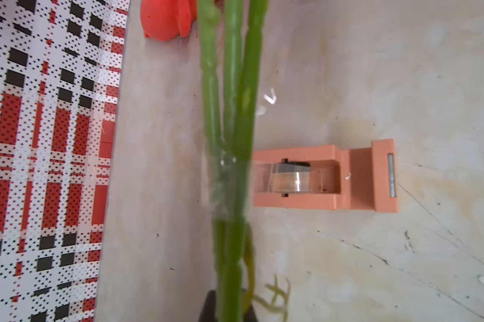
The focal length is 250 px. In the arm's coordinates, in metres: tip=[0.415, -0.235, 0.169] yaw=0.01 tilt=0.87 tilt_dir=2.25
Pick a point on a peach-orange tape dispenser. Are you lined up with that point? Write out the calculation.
Peach-orange tape dispenser: pixel (324, 177)
Spot straight below the gripper: (331, 248)
Error right in the picture ≈ 0.010 m (as if seen from straight overhead; perspective puts the point's pixel left of the landing spot)
Error up in the picture ≈ 0.055 m
Picture right, in the arm's axes = (cos(yaw), sin(yaw)) = (cos(0.01), sin(0.01)) = (1.000, 0.010)
Picture up, in the arm's axes = (-sin(yaw), cos(yaw)) = (-0.010, 1.000)
Move = error right × picture right + error up × picture up = 0.010 × (1.000, 0.010) + 0.055 × (-0.010, 1.000) = (0.009, 0.055) m
Goal = tip + move = (0.415, -0.235) + (0.009, 0.055) = (0.424, -0.180) m
Distance to move = √(0.009² + 0.055²) = 0.056 m
Lined up (within 0.02 m)? 0.056 ≥ 0.02, so no
